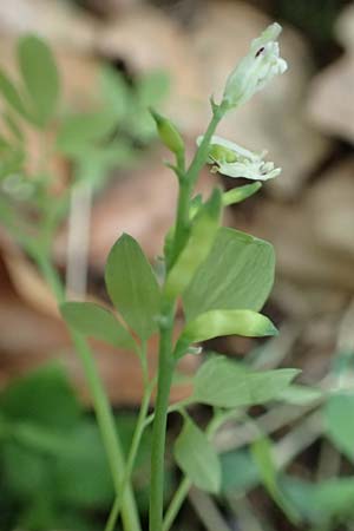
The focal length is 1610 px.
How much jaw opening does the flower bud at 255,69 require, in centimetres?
0.4
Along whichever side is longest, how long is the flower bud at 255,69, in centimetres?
1.1
